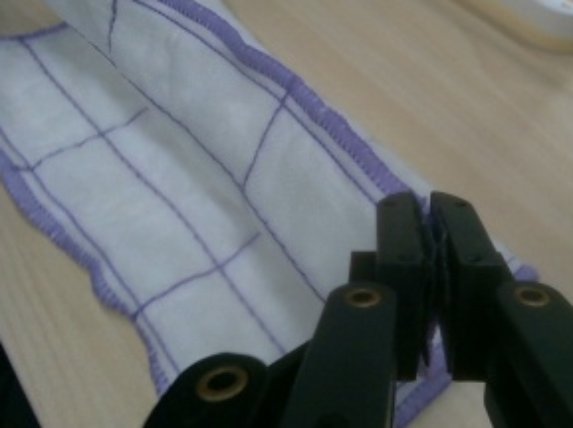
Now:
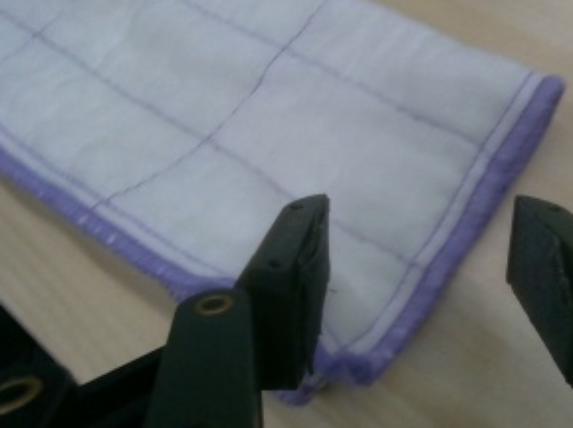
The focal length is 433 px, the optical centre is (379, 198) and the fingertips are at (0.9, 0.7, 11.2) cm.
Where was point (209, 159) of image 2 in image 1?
[216, 283]
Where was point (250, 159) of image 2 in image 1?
[248, 298]
